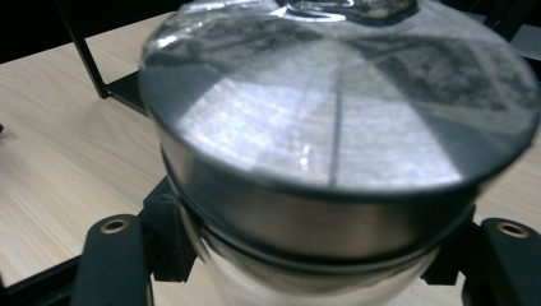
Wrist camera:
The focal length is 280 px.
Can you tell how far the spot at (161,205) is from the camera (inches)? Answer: 2.9 inches
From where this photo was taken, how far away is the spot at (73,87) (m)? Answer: 0.397 metres
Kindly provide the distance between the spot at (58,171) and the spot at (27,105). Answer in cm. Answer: 15.4 centimetres
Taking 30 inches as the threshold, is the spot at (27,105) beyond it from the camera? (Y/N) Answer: N
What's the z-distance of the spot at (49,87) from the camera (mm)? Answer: 395 millimetres
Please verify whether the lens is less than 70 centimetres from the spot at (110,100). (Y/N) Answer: Y
